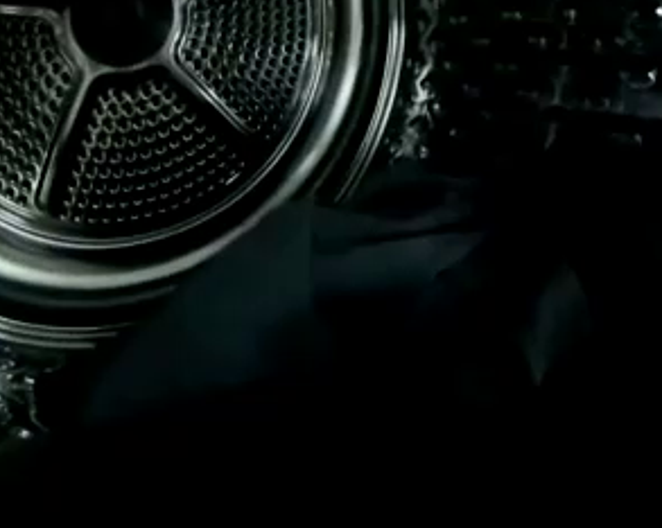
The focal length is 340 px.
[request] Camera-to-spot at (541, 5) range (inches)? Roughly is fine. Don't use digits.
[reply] Eight inches.
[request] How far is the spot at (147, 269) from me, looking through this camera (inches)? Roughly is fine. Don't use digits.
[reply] Thirteen inches.
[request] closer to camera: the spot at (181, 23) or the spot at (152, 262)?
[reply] The spot at (181, 23).
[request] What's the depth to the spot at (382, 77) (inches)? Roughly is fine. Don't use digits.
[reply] Fourteen inches.
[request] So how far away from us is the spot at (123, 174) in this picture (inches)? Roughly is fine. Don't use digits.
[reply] Twelve inches.
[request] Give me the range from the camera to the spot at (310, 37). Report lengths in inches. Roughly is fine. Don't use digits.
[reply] Thirteen inches.
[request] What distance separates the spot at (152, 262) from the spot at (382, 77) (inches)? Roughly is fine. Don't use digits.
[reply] Thirteen inches.
